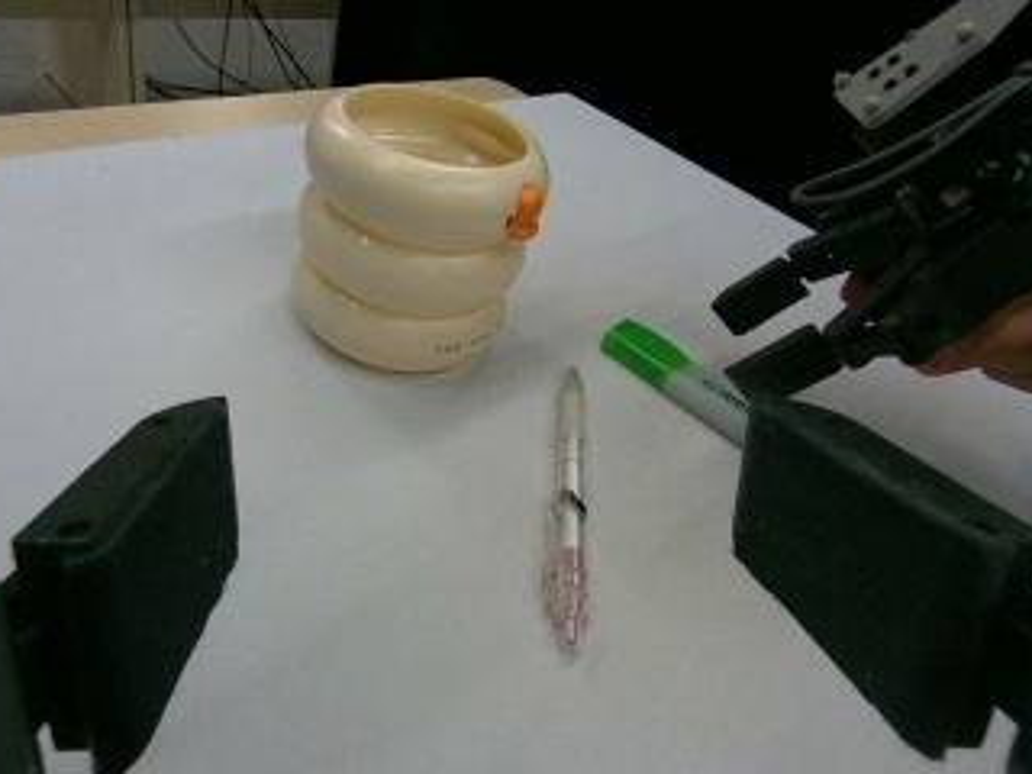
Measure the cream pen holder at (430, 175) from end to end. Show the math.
True span ≈ 12.7 cm
Edges: (406, 368), (433, 88)
Span in pixels = √((433 − 406)² + (368 − 88)²) = 281 px
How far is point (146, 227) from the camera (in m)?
0.361
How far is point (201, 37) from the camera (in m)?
2.096
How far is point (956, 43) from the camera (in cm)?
24.9
